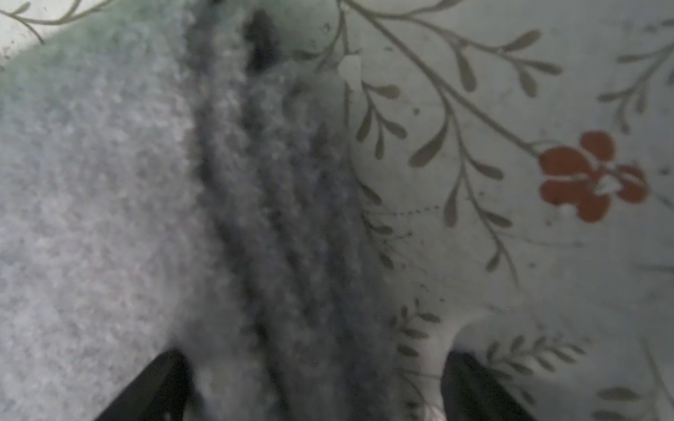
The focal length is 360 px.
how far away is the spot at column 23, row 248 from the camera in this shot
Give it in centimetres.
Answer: 9.7 cm
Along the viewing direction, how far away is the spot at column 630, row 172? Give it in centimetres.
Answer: 7.8 cm
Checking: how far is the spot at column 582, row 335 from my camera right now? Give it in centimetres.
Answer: 9.0 cm
